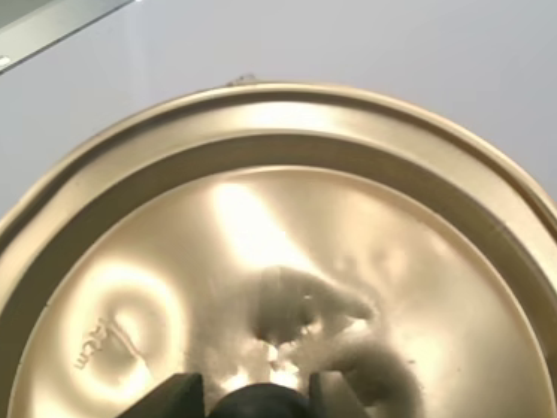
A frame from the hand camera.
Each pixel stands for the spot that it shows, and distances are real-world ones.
* **the spot at [521, 50] → the spot at [445, 64] length:** 49 millimeters.
* **the spot at [193, 20] → the spot at [383, 30] length:** 115 millimeters.
* **the spot at [442, 63] → the spot at [433, 11] length:** 33 millimeters.
* **distance from camera to the spot at [433, 11]:** 359 millimeters.
* **camera-to-spot at [383, 30] distance:** 357 millimeters.
* **depth at the spot at [521, 50]:** 355 millimeters.
